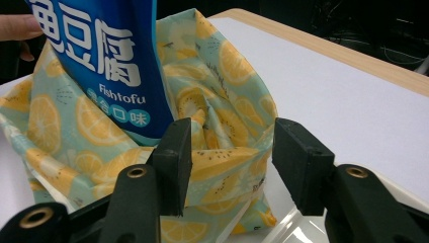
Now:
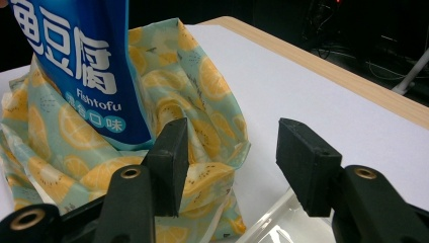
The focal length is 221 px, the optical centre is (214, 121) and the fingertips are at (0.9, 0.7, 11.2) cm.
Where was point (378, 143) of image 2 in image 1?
[408, 128]
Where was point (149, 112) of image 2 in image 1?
[172, 103]
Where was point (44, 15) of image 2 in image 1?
[63, 11]
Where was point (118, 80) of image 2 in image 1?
[142, 71]
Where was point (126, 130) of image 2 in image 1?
[151, 123]
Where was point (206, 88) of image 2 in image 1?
[228, 73]
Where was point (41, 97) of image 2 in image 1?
[59, 88]
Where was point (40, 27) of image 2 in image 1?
[60, 24]
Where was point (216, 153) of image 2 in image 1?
[243, 145]
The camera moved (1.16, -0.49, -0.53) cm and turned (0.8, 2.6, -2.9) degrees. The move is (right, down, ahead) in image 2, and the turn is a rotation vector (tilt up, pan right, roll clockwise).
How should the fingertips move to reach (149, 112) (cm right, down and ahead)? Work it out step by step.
Same point in image 1: (172, 103)
Lens distortion: small
Corrected for the turn = (172, 103) rotated by (-0.8, -2.6, 2.9) degrees = (162, 104)
Parallax in x = 162 - 149 = 13 px
Pixels from centre = 162 - 214 = -52 px
Depth = (focal length × move right - pixels from centre × move ahead) / parallax = (221 × 1.16 - (-52) × (-0.53)) / 13 = (256.36 - 27.56) / 13 = 228.8 / 13 = 17.6 cm
Right of the camera = (x - centre x) × depth / focal length = (149 - 214) × 17.6 / 221 = -5.2 cm
Down from the camera = (y - centre y) × depth / focal length = (112 - 121) × 17.6 / 221 = -0.7 cm
Offset = (right, down, depth) - fingertips = (-5.2, -0.7, 17.6) - (0.9, 0.7, 11.2) = (-6.1, -1.4, 6.4) cm
Would the fingertips close on that exact spot? no
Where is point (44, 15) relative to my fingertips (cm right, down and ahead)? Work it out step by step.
Same point in image 1: (63, 11)
Lens distortion: small
Corrected for the turn = (63, 11) rotated by (-0.8, -2.6, 2.9) degrees = (55, 3)
Parallax in y = 3 - 15 = -12 px
Pixels from centre = 3 - 121 = -118 px
Depth = (focal length × move down - pixels from centre × move ahead) / parallax = (221 × (-0.49) - (-118) × (-0.53)) / (-12) = (-108.29 - 62.54) / (-12) = -170.83 / (-12) = 14.2 cm
Right of the camera ≈ -11.1 cm
Down from the camera ≈ -6.9 cm
Offset = (right, down, depth) - fingertips = (-11.1, -6.9, 14.2) - (0.9, 0.7, 11.2) = (-12.0, -7.6, 3.0) cm
Would the fingertips close on that exact spot? no
